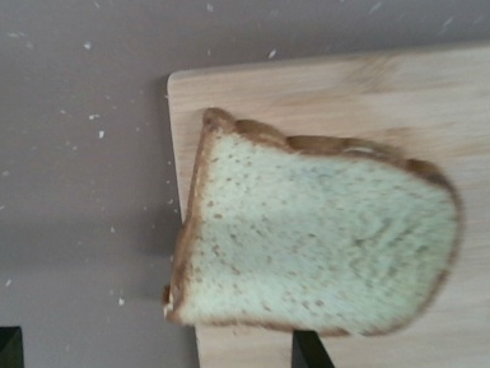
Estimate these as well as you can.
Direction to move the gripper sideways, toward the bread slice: right.
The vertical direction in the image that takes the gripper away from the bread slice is down.
